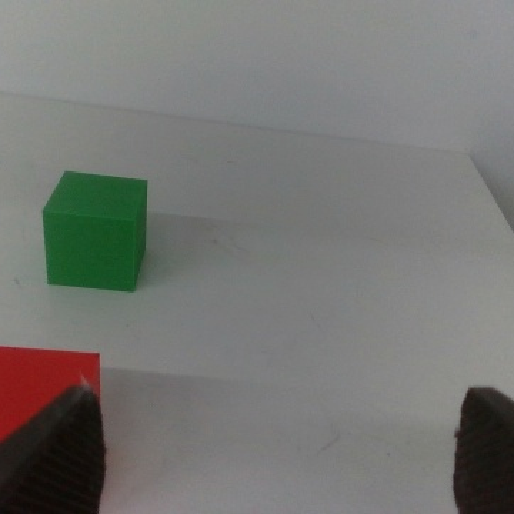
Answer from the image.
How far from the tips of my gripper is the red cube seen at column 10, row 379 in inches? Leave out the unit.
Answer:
6.1
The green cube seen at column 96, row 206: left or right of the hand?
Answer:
left
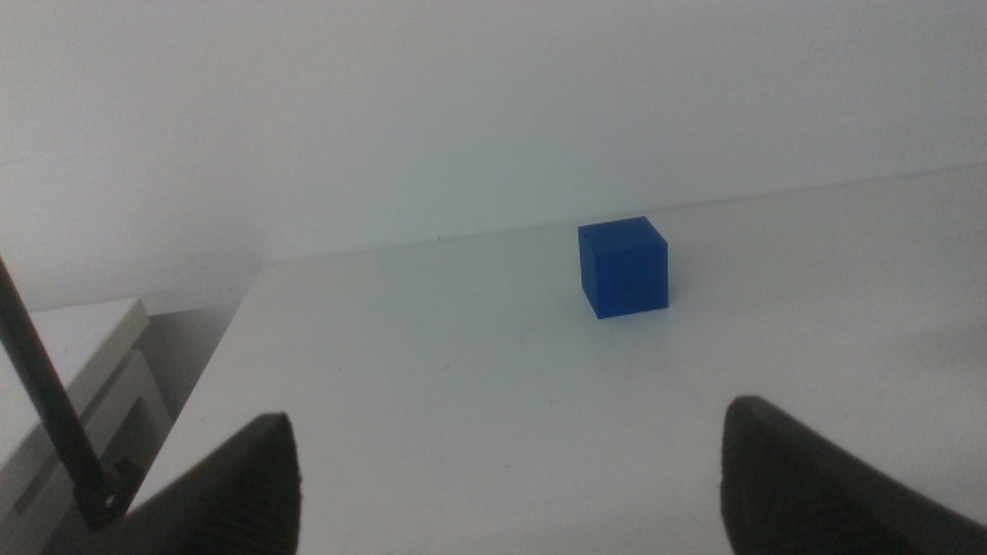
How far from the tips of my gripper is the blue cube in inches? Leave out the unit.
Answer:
14.4
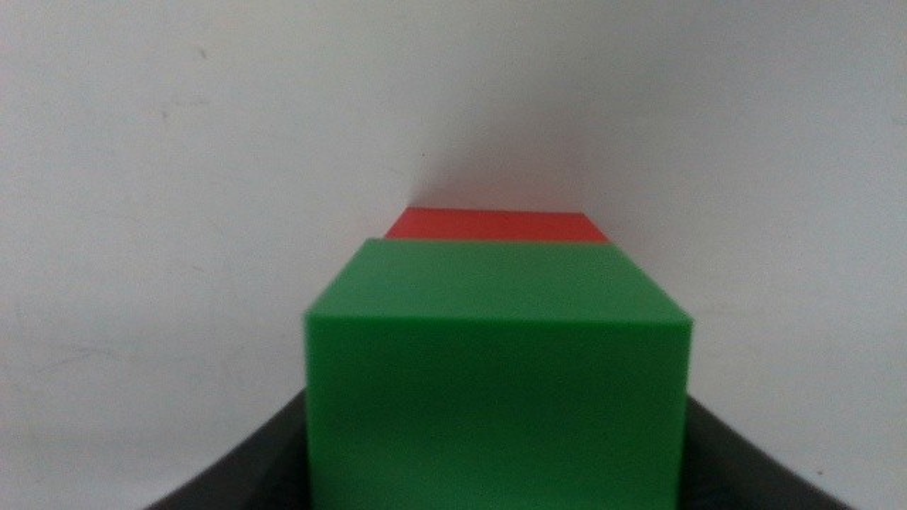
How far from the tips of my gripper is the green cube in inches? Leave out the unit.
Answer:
1.5
